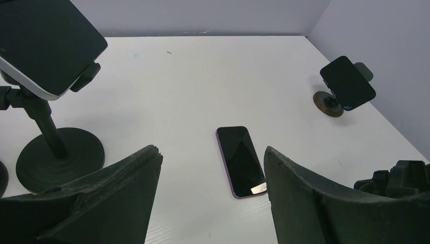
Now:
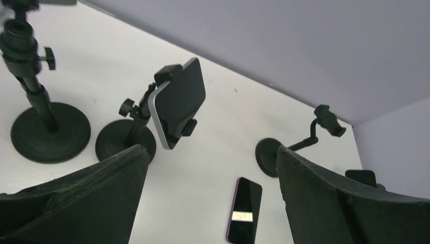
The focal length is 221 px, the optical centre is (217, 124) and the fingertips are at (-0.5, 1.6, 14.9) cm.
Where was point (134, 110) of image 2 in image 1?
[14, 95]
